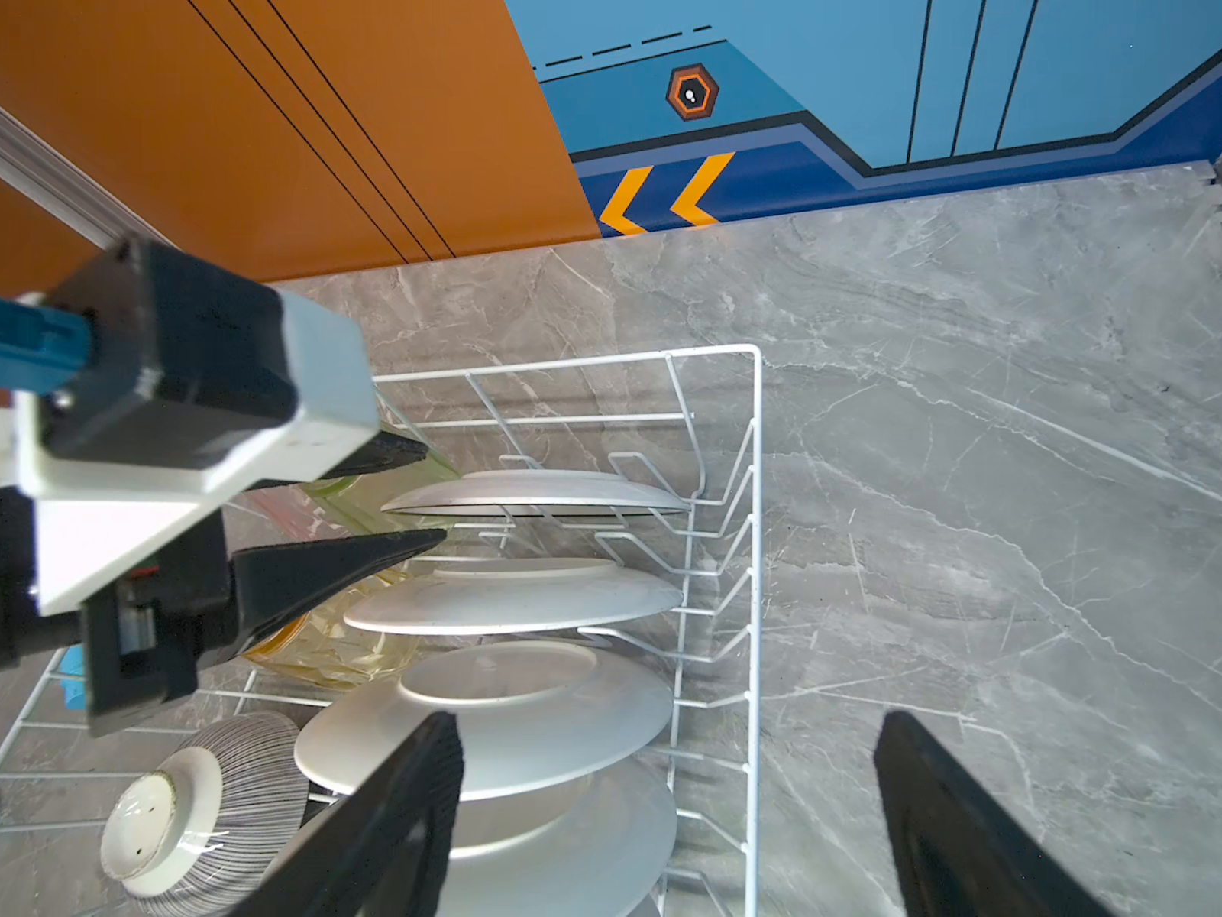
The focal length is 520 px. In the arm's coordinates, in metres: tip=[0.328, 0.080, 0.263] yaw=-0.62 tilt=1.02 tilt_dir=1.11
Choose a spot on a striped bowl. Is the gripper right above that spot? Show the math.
Striped bowl: pixel (198, 811)
Where the gripper would land: (777, 756)
Offset right in the image ≈ -0.327 m
Offset up in the image ≈ -0.024 m
Image right, in the arm's axes = (cos(yaw), sin(yaw)) = (cos(-0.62), sin(-0.62)) = (0.814, -0.581)
Image up, in the arm's axes = (-sin(yaw), cos(yaw)) = (0.581, 0.814)
Move = offset right · image right + offset up · image up = -0.327 · (0.814, -0.581) + (-0.024) · (0.581, 0.814) = (-0.280, 0.170) m
Target = tip + move = (0.328, 0.080) + (-0.280, 0.170) = (0.048, 0.250) m
Distance to move = √((-0.280)² + 0.170²) = 0.328 m
Lined up (within 0.02 m)? 0.328 ≥ 0.02, so no
